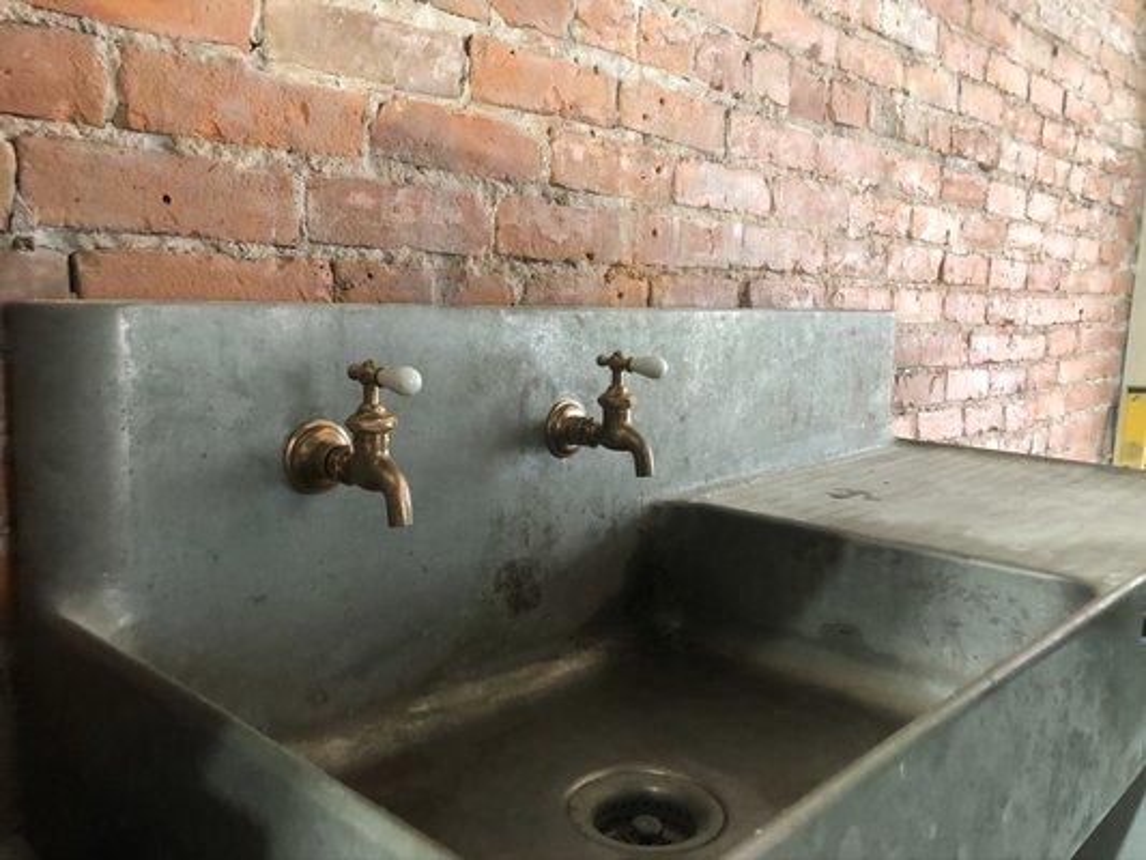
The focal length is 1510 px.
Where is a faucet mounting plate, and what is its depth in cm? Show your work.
Location: (312, 454)
Edges: (297, 489), (327, 422)
Size in the image = sqrt((327 - 297)^2 + (489 - 422)^2) = 73 px
Physical size: about 4.9 cm
Depth = focal length * physical size / size in the image = 1510 * 4.9 / 73 = 101.4 cm
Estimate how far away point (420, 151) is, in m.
1.176
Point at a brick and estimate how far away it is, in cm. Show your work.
Location: (153, 192)
Edges: (20, 175), (297, 211)
Size in the image = sqrt((297 - 20)^2 + (211 - 175)^2) = 279 px
Physical size: about 19.0 cm
Depth = focal length * physical size / size in the image = 1510 * 19.0 / 279 = 102.8 cm
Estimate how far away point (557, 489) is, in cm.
121.3
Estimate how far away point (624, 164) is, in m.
1.358
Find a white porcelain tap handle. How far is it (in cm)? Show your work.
Location: (385, 377)
Edges: (347, 370), (420, 385)
Size in the image = sqrt((420 - 347)^2 + (385 - 370)^2) = 75 px
Physical size: about 4.8 cm
Depth = focal length * physical size / size in the image = 1510 * 4.8 / 75 = 96.6 cm
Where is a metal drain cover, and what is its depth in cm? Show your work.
Location: (646, 809)
Edges: (566, 800), (723, 820)
Size in the image = sqrt((723 - 566)^2 + (820 - 800)^2) = 158 px
Physical size: about 11.2 cm
Depth = focal length * physical size / size in the image = 1510 * 11.2 / 158 = 107.0 cm
